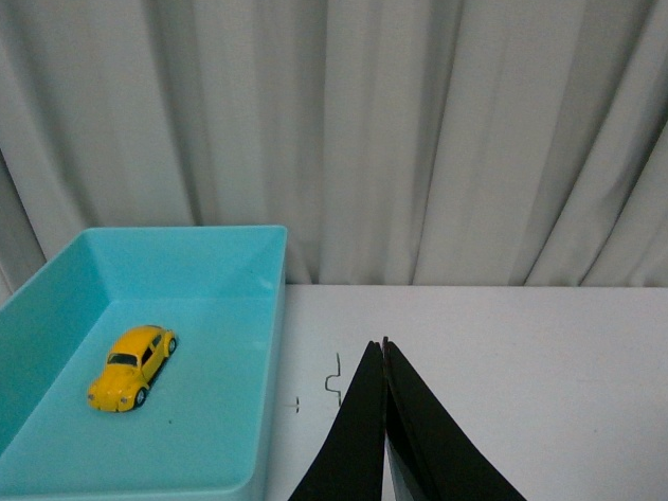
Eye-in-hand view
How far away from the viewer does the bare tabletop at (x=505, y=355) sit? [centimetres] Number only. 47.1
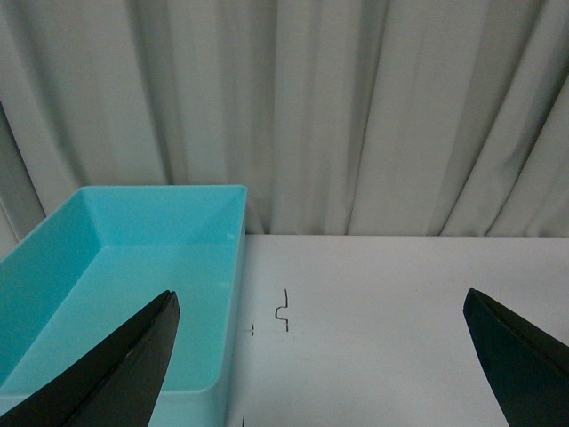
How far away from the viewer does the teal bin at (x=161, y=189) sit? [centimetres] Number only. 50.3
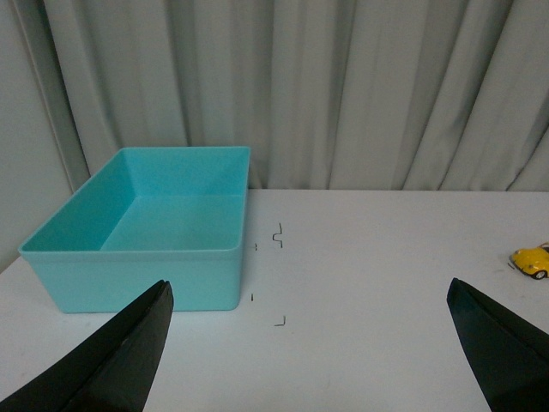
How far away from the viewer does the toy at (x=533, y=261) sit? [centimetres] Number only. 47.8
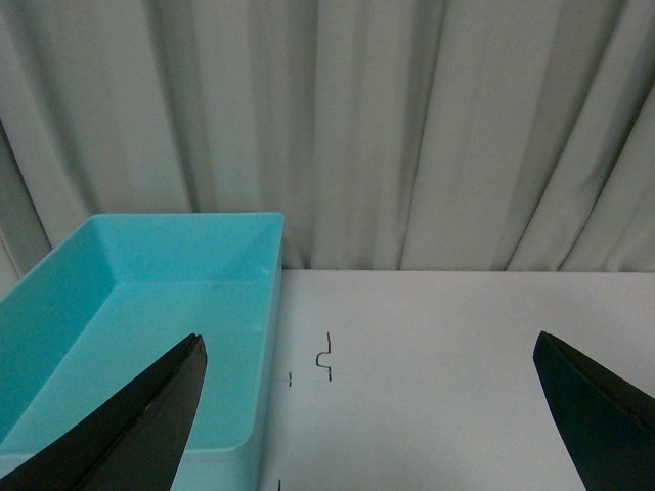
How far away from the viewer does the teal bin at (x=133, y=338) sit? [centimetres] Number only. 46.4
